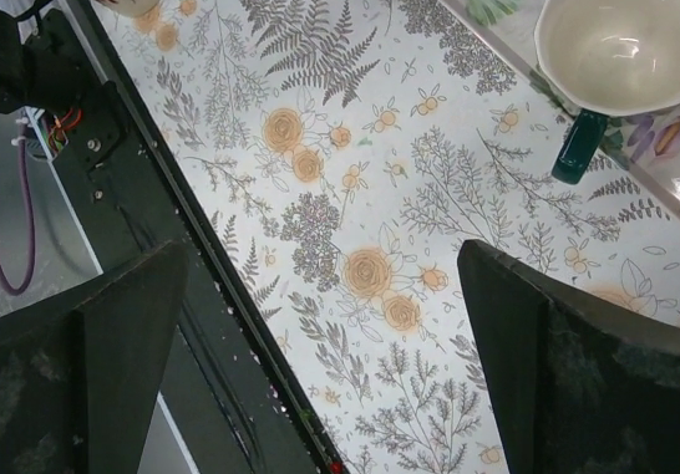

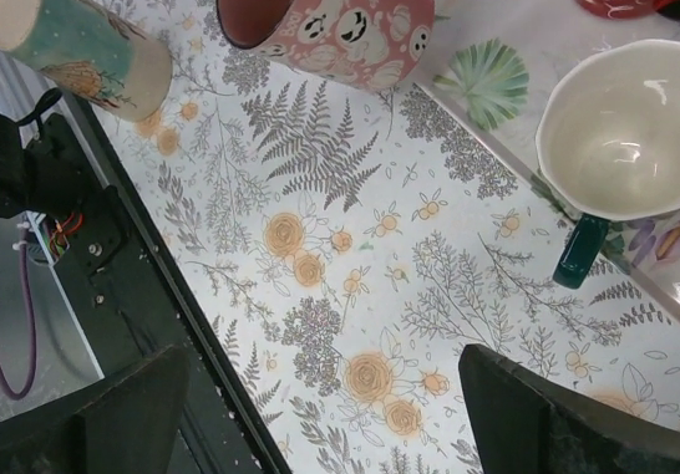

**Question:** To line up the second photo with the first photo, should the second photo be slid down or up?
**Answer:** Up

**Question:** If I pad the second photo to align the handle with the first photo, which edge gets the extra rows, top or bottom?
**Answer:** Bottom

